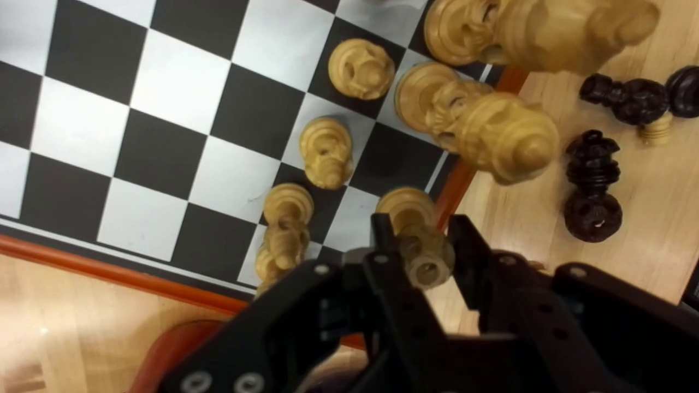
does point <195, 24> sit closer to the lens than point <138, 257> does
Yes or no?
yes
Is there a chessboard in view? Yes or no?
yes
